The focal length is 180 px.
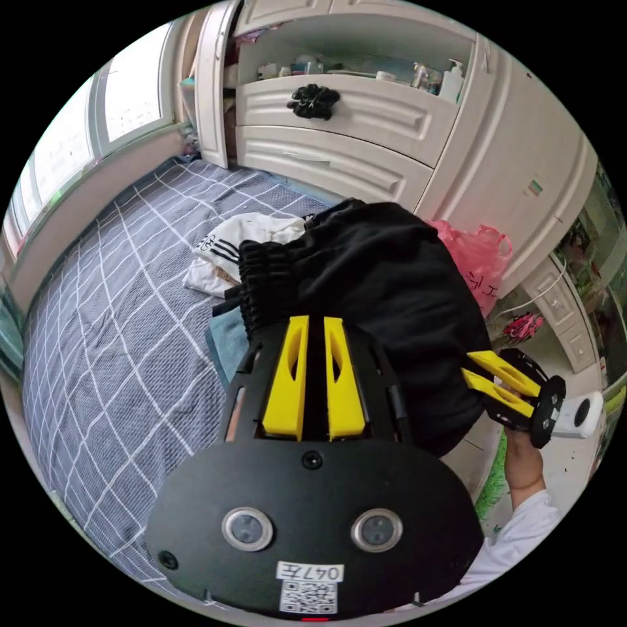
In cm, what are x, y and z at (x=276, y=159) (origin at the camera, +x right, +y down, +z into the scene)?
(-20.2, -79.1, 70.6)

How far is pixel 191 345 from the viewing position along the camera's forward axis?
398 millimetres

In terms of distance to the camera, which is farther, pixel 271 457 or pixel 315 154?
pixel 315 154

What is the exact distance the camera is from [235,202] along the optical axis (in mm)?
696

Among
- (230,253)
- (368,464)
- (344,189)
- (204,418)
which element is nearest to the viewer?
(368,464)

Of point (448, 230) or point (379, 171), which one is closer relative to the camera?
point (448, 230)

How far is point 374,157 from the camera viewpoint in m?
0.497

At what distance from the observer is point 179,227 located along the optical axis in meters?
0.589

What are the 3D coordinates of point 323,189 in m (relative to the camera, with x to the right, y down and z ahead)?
(0.031, -0.587, 0.725)

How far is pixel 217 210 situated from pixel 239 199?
0.122 metres

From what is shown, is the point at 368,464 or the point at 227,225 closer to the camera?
the point at 368,464

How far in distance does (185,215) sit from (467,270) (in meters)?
1.098

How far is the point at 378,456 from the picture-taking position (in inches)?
1.85

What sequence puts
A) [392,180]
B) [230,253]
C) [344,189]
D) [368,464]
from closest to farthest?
[368,464] < [230,253] < [392,180] < [344,189]

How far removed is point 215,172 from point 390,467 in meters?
1.379

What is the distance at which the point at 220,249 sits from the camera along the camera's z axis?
414 millimetres

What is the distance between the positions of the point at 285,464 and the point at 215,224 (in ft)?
2.634

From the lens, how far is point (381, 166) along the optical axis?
511 mm

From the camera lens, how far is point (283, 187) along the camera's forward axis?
79.5cm

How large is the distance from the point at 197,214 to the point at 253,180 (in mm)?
370

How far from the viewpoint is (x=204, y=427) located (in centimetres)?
32.1

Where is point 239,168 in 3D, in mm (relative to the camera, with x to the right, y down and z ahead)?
(-473, -910, 839)

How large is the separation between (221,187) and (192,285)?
2.188 ft
